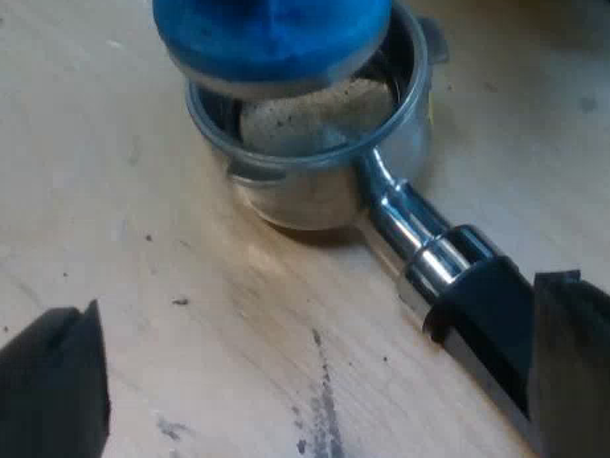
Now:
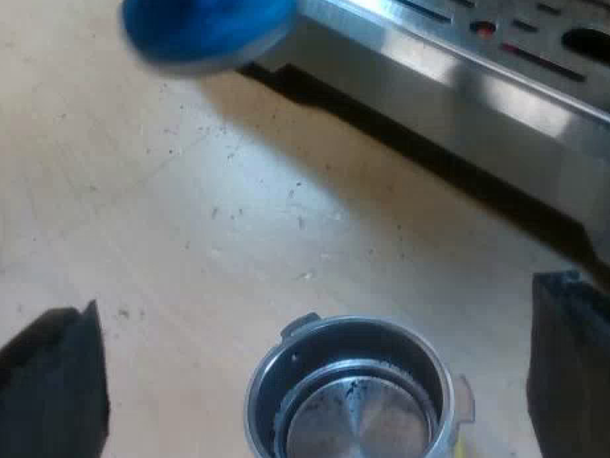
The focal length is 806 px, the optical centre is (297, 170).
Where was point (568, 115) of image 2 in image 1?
out of view
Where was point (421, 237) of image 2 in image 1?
out of view
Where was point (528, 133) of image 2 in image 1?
out of view
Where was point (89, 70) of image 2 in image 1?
out of view
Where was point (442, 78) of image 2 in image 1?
out of view
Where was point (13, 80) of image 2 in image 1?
out of view
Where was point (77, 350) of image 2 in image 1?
on the gripper
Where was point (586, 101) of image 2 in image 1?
out of view
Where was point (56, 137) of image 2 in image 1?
out of view
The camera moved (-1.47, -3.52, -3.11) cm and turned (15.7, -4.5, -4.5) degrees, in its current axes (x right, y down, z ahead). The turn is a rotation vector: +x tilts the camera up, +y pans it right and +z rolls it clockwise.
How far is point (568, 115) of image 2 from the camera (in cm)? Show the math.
Same point in image 1: out of view, so can't triangulate
Depth ≈ 28.2 cm
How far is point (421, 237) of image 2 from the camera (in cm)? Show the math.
Same point in image 1: out of view, so can't triangulate
Depth ≈ 32.1 cm
